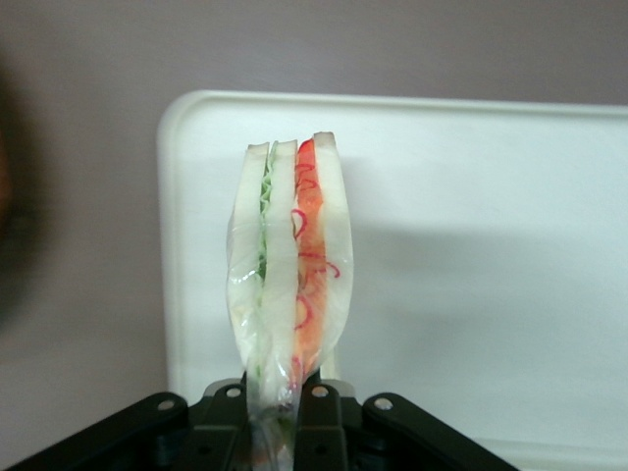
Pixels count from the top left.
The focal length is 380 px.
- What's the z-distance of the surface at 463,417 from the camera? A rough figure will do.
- It's roughly 29 cm from the lens.
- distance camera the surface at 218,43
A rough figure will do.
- Approximately 25 cm.
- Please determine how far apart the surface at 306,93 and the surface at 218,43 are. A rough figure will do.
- They're about 7 cm apart.
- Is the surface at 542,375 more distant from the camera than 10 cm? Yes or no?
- Yes
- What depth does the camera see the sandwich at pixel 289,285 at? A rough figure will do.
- I'd estimate 14 cm.
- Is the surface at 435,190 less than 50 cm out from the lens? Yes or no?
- Yes
